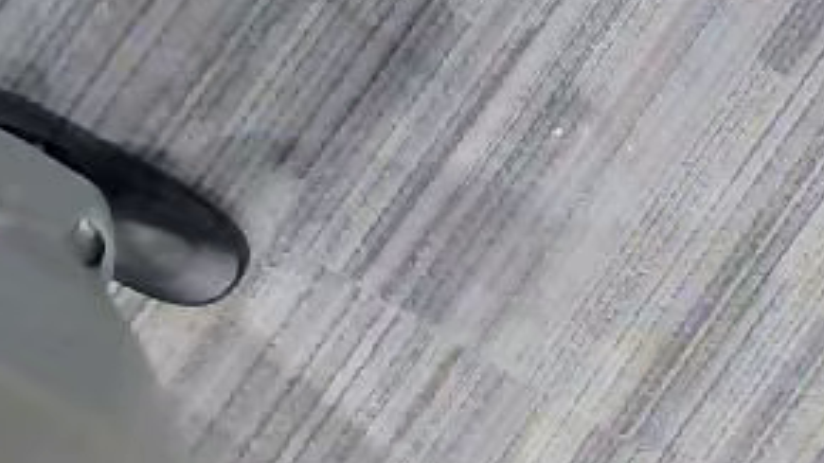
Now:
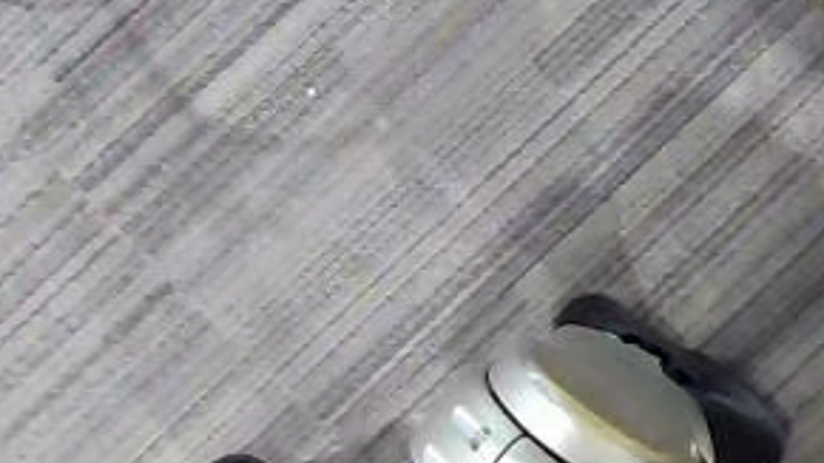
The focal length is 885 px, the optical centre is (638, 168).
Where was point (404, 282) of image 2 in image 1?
[675, 290]
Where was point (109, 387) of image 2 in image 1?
[411, 462]
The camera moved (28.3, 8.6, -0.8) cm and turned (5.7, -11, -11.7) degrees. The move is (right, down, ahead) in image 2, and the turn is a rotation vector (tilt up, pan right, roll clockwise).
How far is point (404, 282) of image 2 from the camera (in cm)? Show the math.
Same point in image 1: (675, 290)
Lens distortion: small
Without the rotation = (675, 290) rotated by (-5.7, 11, 11.7) degrees = (814, 408)
Disparity in x = 814 - 404 = 410 px
Pixels from centre = 814 - 638 = 176 px
Depth = (focal length * move right - pixels from centre * move ahead) / disparity = (885 * 28.3 - 176 * (-0.8)) / 410 = (25045.5 - (-140.8)) / 410 = 25186.3 / 410 = 61.4 cm
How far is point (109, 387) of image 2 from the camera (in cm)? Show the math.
Same point in image 1: (411, 462)
Lens distortion: small
Without the rotation = (411, 462) rotated by (-5.7, 11, 11.7) degrees = (517, 514)
Disparity in x = 517 - 109 = 408 px
Pixels from centre = 517 - 638 = -121 px
Depth = (focal length * move right - pixels from centre * move ahead) / disparity = (885 * 28.3 - (-121) * (-0.8)) / 408 = (25045.5 - 96.8) / 408 = 24948.7 / 408 = 61.1 cm
